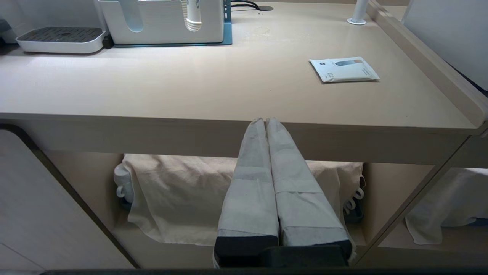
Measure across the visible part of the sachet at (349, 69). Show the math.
Physical span: about 12.3 cm
Opposite edges: (316, 71), (372, 68)
Apparent span = sqrt((372 - 316)^2 + (71 - 68)^2) = 56 px
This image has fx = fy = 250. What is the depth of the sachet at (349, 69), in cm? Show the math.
Distance from the camera = focal length * physical span / apparent span = 250 * 12.3 / 56 = 54.9 cm
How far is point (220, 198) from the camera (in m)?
0.761
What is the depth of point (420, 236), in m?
0.781
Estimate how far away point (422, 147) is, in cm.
44.8
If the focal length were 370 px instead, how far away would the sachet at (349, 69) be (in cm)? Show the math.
Distance from the camera = focal length * physical span / apparent span = 370 * 12.3 / 56 = 81.3 cm
